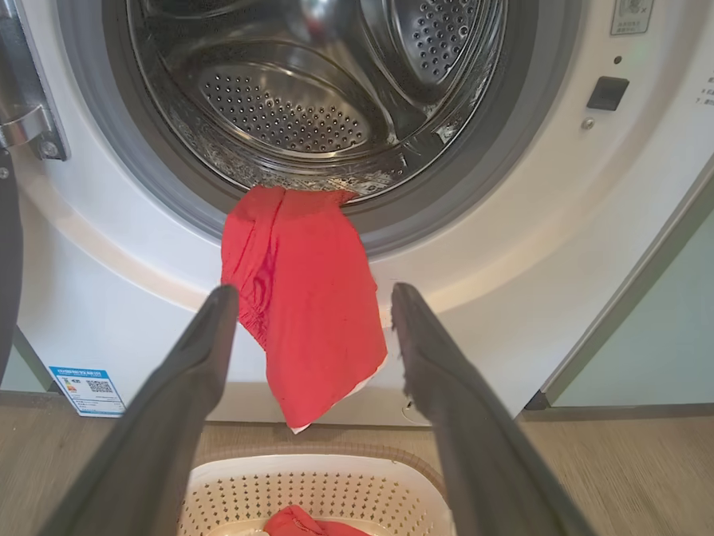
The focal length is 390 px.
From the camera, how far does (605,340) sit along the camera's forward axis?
46.3cm

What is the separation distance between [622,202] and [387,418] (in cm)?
39.2

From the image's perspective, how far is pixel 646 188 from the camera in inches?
12.44

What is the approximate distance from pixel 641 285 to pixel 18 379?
0.711 m

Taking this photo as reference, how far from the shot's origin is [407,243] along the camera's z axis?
0.362 metres

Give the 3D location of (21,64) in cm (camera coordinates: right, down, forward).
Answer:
(-22.3, -13.5, 23.1)

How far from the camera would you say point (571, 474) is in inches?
23.11

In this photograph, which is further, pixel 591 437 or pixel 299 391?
pixel 591 437

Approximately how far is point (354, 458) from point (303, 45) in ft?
1.802

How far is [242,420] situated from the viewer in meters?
0.543

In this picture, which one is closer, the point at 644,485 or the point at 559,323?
the point at 559,323

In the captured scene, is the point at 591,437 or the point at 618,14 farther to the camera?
the point at 591,437

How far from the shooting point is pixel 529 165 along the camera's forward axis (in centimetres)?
31.8

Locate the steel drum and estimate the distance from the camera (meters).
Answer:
(296, 92), 0.607 meters

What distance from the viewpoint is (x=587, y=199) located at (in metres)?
0.328

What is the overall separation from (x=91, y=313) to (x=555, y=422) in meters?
0.668

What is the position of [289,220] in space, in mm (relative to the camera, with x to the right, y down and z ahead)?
(-60, -42, 343)

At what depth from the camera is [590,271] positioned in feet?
1.231
